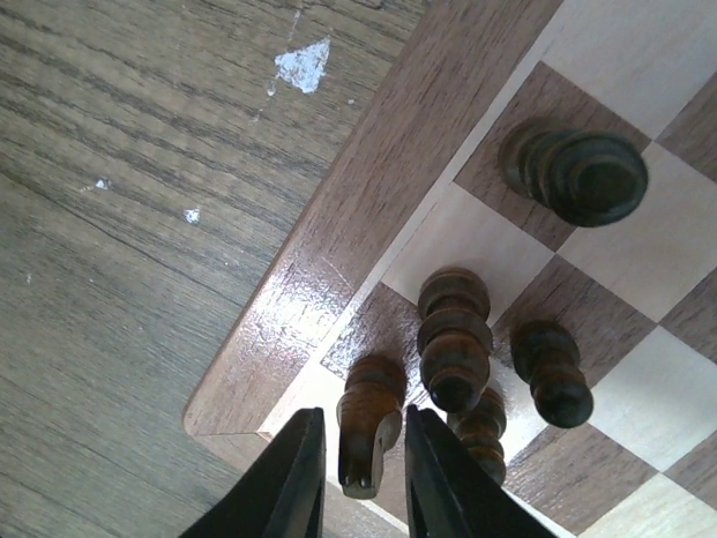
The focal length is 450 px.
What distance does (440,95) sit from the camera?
101 mm

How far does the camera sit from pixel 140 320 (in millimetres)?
164

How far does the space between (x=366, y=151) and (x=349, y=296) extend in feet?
0.122

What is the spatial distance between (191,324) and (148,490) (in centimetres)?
8.6

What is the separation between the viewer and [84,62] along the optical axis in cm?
13.9

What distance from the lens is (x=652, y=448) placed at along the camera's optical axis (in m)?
0.116

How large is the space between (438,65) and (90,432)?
0.193m

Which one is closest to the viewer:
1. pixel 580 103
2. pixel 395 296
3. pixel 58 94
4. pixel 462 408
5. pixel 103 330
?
pixel 462 408

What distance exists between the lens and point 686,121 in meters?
0.093

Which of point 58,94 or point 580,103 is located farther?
point 58,94

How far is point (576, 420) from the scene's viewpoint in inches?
3.49

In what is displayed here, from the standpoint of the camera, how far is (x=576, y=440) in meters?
0.119

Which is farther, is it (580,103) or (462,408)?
(580,103)

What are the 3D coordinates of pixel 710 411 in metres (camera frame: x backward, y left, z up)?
(-0.110, -0.087, -0.035)

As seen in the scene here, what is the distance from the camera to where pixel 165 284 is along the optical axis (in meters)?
0.158

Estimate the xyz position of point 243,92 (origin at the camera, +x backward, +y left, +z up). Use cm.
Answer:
(-13.3, 3.4, 5.2)

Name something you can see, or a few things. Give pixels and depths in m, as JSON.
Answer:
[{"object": "board", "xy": [336, 226], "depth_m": 0.114}]

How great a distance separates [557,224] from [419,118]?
1.58 inches
